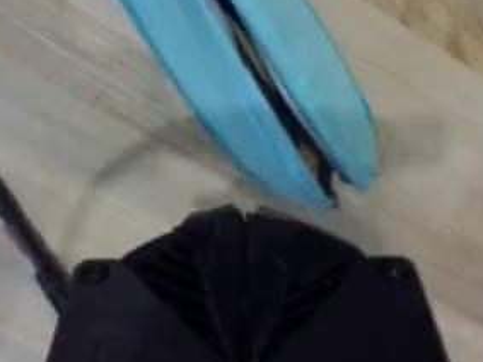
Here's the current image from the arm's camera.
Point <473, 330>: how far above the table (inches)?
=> 0.0 inches
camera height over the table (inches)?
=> 14.7 inches
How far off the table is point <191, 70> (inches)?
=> 1.8 inches
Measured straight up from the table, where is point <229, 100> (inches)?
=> 2.2 inches
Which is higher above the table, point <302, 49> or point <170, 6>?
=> point <302, 49>
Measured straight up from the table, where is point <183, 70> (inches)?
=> 1.7 inches
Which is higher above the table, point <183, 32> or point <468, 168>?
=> point <183, 32>
